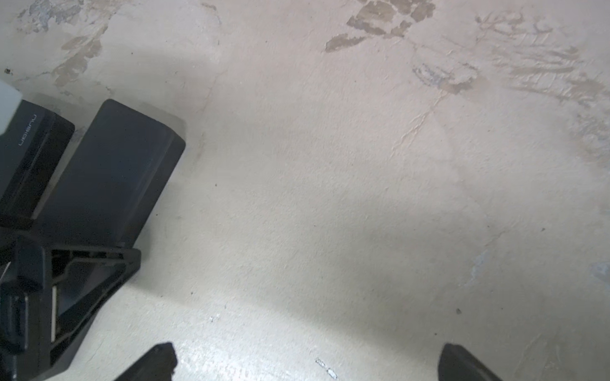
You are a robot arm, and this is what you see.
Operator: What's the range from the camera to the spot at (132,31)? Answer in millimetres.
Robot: About 286 millimetres
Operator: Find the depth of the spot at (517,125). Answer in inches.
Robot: About 8.0 inches
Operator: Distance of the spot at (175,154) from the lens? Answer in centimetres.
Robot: About 23.4 centimetres
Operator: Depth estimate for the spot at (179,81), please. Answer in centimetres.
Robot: About 26.1 centimetres
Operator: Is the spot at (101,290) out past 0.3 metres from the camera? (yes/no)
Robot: No
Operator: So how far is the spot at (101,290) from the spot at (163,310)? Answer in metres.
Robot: About 0.046 metres
